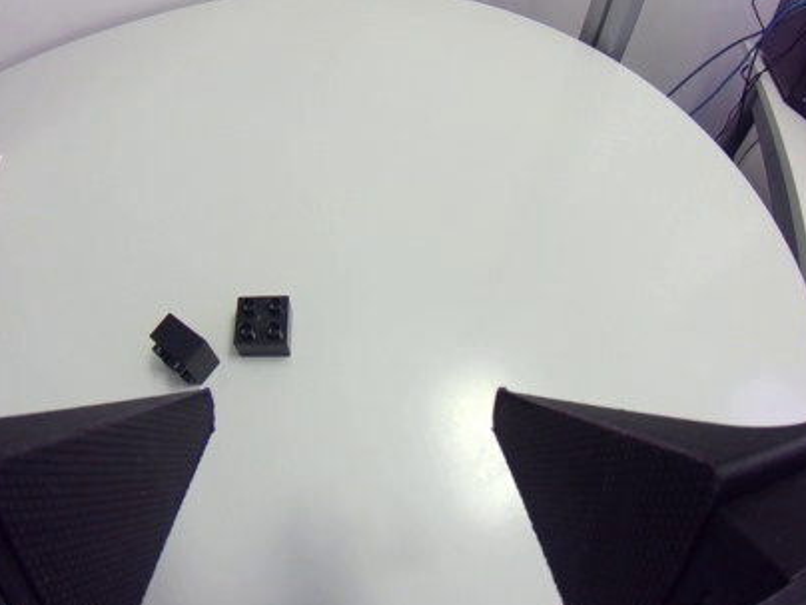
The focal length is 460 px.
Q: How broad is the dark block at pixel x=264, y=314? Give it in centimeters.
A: Approximately 3.2 centimeters.
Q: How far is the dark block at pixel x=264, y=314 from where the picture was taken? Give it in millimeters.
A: Approximately 261 millimeters.
